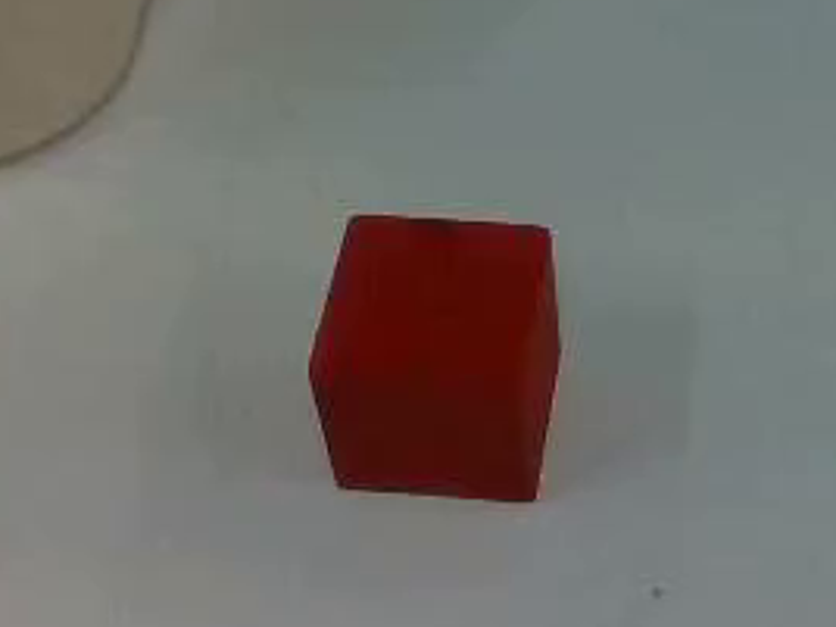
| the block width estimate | 0.06 m |
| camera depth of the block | 0.44 m |
